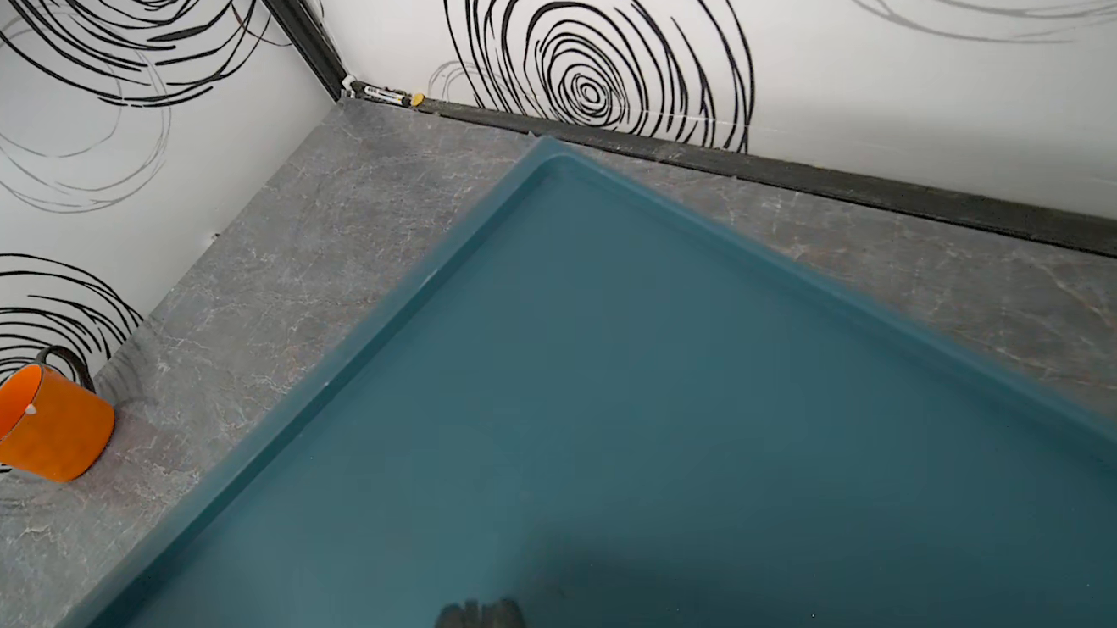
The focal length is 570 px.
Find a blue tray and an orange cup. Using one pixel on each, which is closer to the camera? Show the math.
Blue tray: at (869, 586), depth ≈ 8.6 cm
Orange cup: at (44, 427), depth ≈ 53.5 cm
Compare the depths: 8.6 < 53.5
Answer: blue tray
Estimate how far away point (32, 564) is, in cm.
53.8
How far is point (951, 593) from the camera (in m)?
0.083
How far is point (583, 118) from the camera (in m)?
0.549
